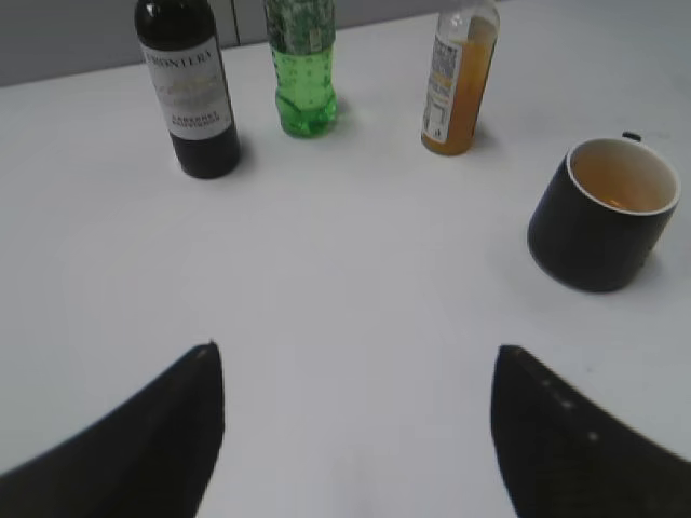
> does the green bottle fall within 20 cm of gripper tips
No
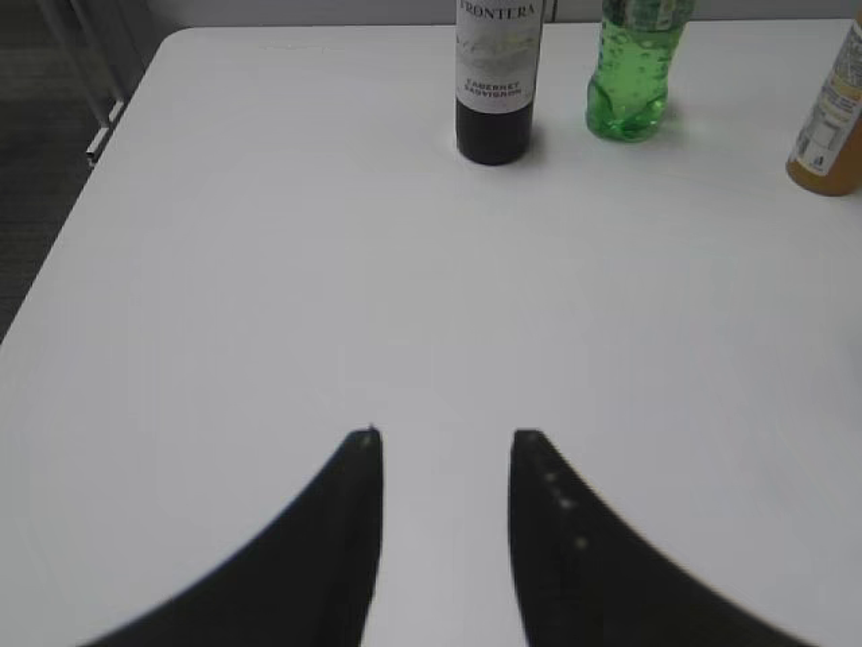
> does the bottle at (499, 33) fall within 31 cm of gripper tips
No
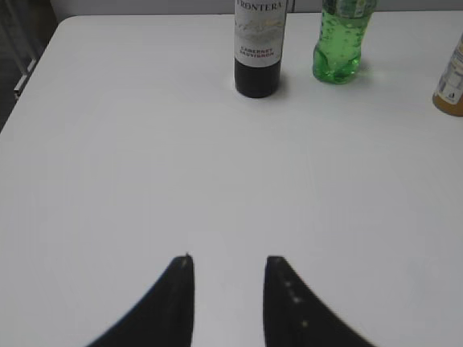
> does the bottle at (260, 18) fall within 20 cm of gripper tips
No
